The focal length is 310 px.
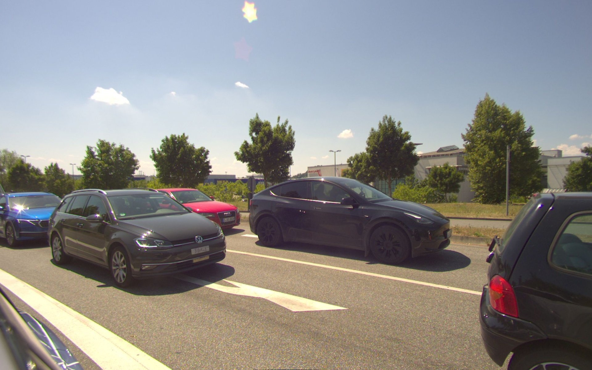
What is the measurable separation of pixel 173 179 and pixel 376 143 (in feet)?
82.1

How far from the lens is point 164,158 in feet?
127

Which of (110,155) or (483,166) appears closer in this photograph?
(483,166)

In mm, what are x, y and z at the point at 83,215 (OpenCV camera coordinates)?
(-3769, 545, 5576)

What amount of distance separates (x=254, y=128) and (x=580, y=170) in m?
34.3

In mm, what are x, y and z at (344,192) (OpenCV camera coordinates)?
(1310, 211, 7594)

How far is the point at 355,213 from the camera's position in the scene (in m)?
5.97

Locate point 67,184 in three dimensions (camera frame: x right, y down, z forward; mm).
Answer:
(-41704, 171, 57373)

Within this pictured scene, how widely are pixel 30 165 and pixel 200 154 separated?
2495 cm

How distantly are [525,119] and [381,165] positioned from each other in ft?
37.3

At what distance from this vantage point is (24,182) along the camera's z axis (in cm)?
4136

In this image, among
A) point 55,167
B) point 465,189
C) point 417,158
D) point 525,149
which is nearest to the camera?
point 525,149

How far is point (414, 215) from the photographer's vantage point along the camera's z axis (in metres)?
5.58

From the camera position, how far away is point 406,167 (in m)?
30.2

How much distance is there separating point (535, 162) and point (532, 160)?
1547 millimetres

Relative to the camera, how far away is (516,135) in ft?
73.4

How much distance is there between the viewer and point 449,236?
5565mm

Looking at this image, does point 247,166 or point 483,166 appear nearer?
point 483,166

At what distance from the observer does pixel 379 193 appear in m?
7.35

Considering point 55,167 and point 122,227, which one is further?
point 55,167

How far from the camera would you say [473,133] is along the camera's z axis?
24859 millimetres

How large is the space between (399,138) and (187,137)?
26027 mm

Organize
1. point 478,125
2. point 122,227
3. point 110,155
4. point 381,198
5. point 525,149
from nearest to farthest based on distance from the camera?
point 122,227, point 381,198, point 525,149, point 478,125, point 110,155
